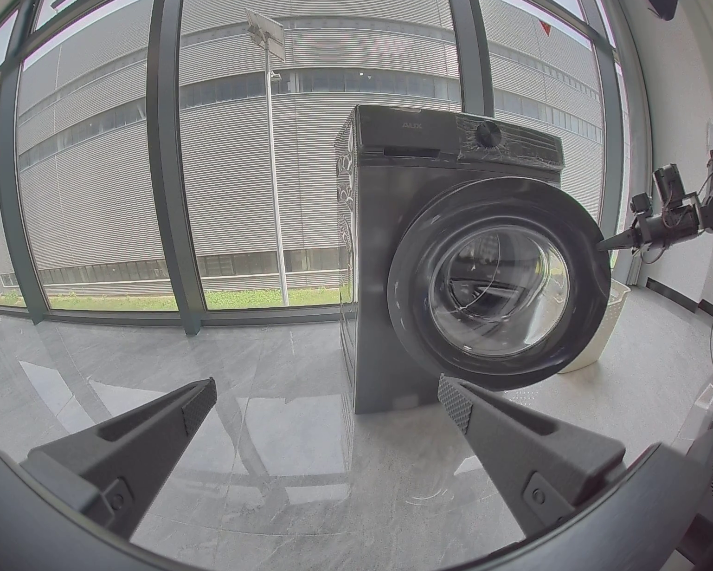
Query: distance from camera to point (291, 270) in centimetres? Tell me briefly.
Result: Estimated at 118.5 cm.
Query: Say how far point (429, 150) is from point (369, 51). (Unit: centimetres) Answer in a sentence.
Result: My estimate is 89.2 cm.
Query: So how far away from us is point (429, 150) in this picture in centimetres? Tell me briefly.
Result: Roughly 43.6 cm.
